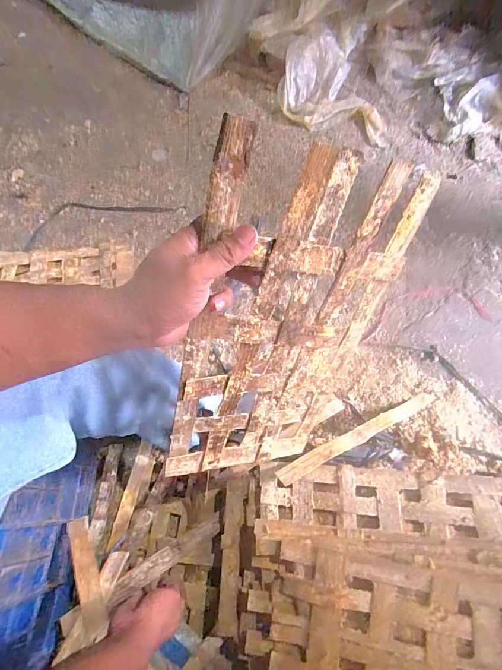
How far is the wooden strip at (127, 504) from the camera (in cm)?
67.8
